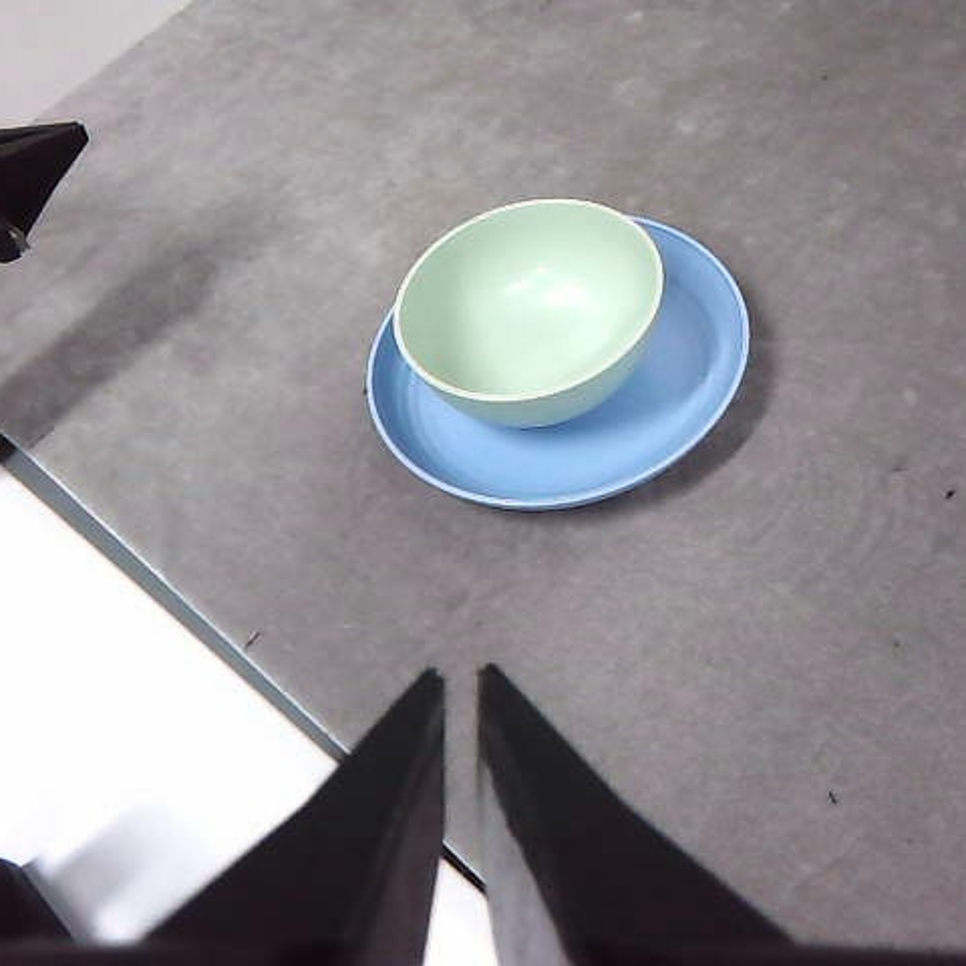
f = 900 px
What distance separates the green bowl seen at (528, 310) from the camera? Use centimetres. 50.2
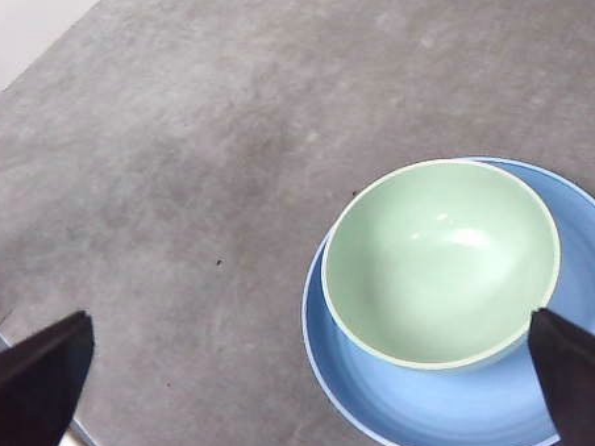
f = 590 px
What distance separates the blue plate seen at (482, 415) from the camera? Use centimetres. 33.2
